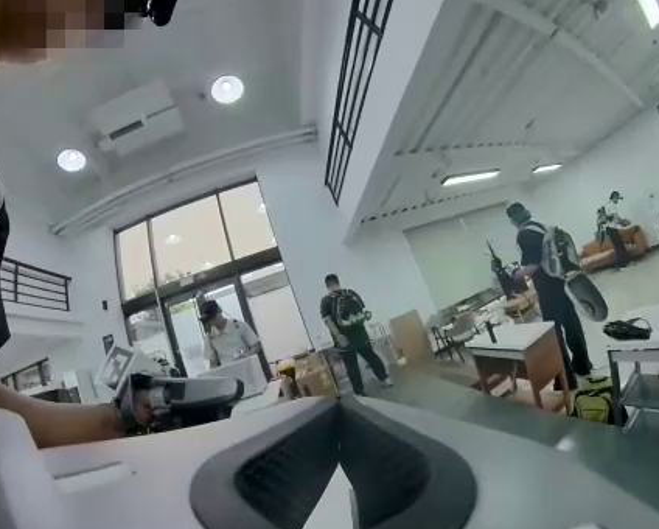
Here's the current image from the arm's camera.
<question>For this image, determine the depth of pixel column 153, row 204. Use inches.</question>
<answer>173.9 inches from the camera.</answer>
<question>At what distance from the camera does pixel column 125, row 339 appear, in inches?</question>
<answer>It's 152.0 inches away.</answer>
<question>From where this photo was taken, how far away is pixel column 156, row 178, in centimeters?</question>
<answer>Maybe 410.8 centimeters.</answer>
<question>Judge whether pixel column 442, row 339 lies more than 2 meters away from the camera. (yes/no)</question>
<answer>Yes</answer>
